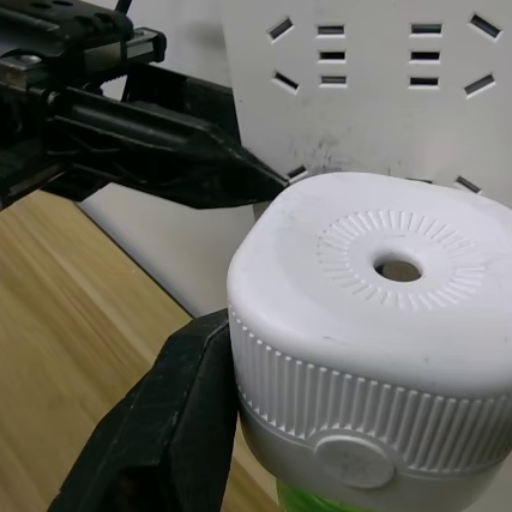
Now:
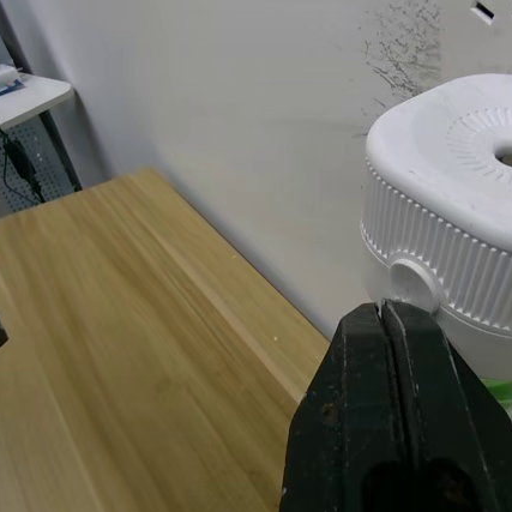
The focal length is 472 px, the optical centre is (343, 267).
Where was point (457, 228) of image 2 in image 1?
moved
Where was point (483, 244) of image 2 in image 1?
moved
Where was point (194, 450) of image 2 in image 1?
hidden
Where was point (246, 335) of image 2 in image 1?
[143, 348]
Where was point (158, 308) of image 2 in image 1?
[53, 325]
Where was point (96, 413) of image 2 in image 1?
out of view
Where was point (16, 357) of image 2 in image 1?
out of view
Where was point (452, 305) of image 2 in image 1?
moved
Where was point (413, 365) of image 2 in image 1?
on the gripper
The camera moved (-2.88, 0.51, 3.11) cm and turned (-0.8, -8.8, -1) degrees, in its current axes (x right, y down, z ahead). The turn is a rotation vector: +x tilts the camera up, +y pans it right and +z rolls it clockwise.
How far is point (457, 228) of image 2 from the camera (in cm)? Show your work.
Match in image 1: it moved, so can't triangulate
Estimated depth ≈ 8.0 cm
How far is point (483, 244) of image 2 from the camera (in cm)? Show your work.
Match in image 1: it moved, so can't triangulate
Estimated depth ≈ 7.9 cm
